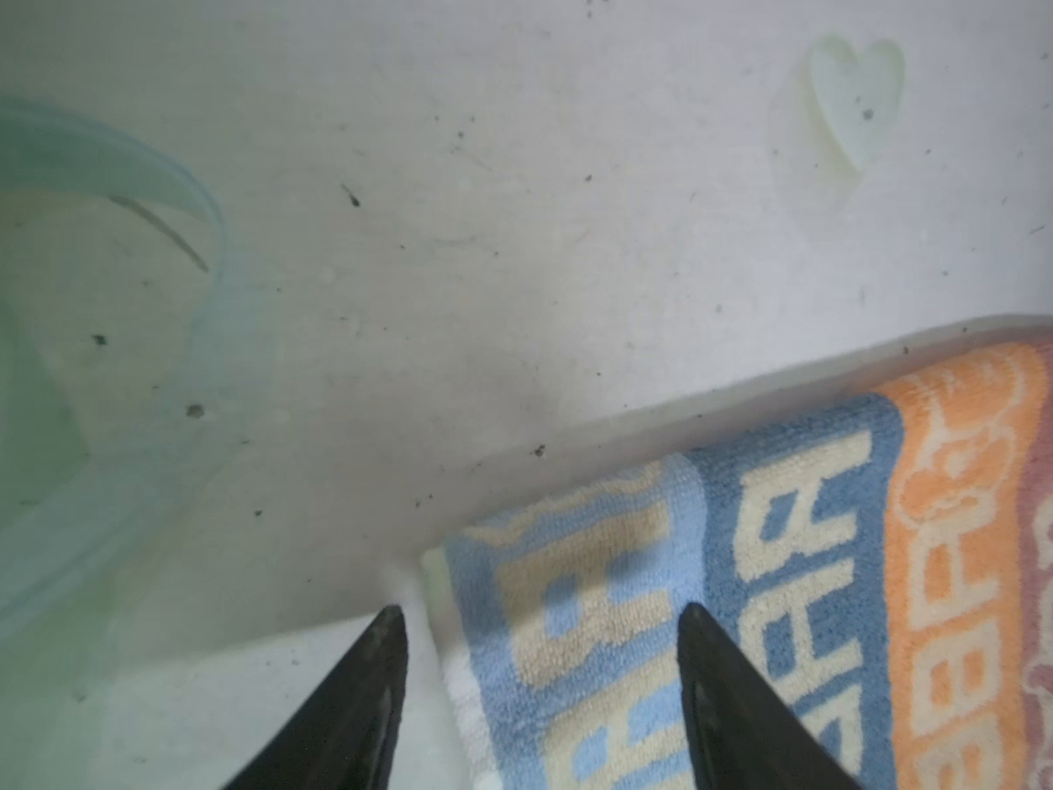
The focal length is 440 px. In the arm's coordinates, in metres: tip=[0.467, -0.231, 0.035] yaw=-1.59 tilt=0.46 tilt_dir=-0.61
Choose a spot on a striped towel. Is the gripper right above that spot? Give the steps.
Striped towel: pixel (817, 580)
Going straight down, the gripper lands at: (532, 613)
Gap right in the picture: about 0.087 m
Gap up in the picture: about -0.007 m, after correcting for the viewing angle (in raw pixels, the point is above the landing spot)
Picture right, in the arm's axes = (cos(yaw), sin(yaw)) = (cos(-1.59), sin(-1.59)) = (-0.019, -1.000)
Picture up, in the arm's axes = (-sin(yaw), cos(yaw)) = (1.000, -0.019)
Move = gap right * picture right + gap up * picture up = 0.087 * (-0.019, -1.000) + (-0.007) * (1.000, -0.019) = (-0.009, -0.087) m
New position = tip + move = (0.467, -0.231) + (-0.009, -0.087) = (0.458, -0.318) m
Distance to move = sqrt((-0.009)^2 + (-0.087)^2) = 0.087 m
Lined up (within 0.02 m)? 0.087 >= 0.02, so no
